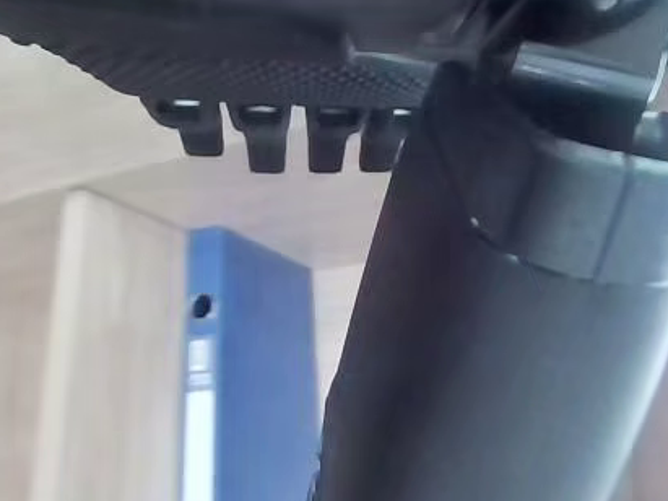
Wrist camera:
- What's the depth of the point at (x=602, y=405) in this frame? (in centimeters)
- That's 4.9 cm.
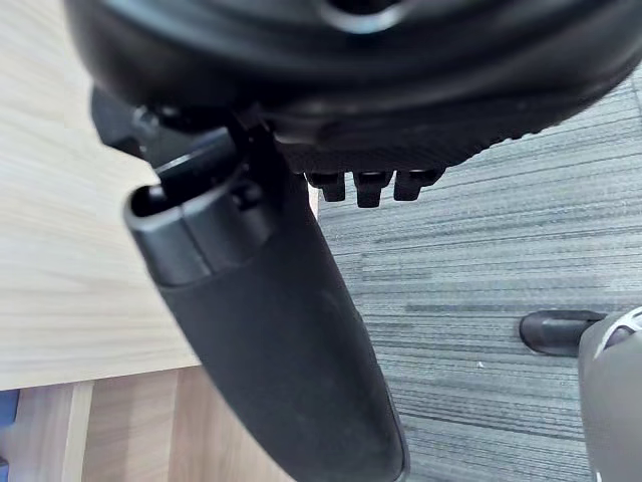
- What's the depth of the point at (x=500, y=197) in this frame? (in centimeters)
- That's 56.5 cm.
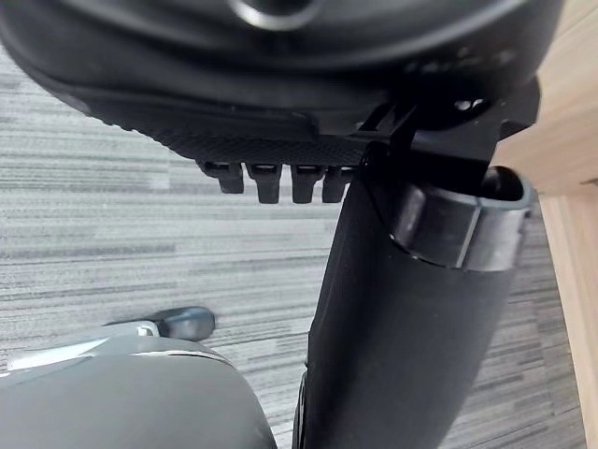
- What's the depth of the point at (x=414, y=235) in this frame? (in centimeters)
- That's 4.2 cm.
